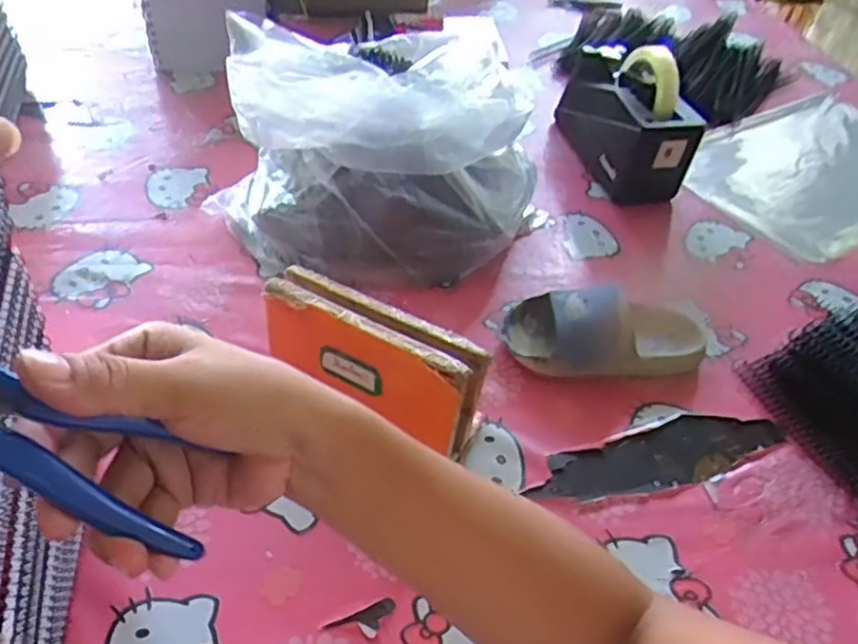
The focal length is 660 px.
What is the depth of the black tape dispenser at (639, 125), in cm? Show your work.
Edges: (621, 46), (621, 206)
Actual size ≈ 18.4 cm
Size in the image = 206 - 46 = 160 px
Depth = focal length · actual size / size in the image = 660 · 18.4 / 160 = 75.9 cm
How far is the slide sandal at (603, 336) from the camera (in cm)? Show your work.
Edges: (501, 331), (704, 331)
Actual size ≈ 17.3 cm
Size in the image = 704 - 501 = 203 px
Depth = focal length · actual size / size in the image = 660 · 17.3 / 203 = 56.2 cm
